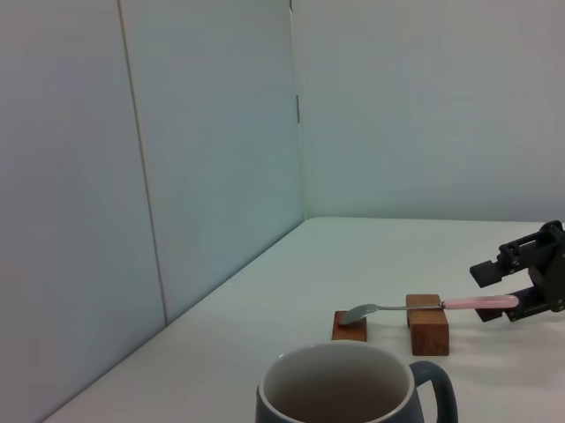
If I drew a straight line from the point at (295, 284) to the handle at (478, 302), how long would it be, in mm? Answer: 227mm.
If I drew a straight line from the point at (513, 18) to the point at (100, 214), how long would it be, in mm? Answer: 596mm.
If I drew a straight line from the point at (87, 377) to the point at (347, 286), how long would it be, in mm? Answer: 286mm.
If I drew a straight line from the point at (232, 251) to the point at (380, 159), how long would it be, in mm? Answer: 305mm.
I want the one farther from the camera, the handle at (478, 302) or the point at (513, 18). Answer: The point at (513, 18).
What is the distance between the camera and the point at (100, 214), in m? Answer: 0.462m.
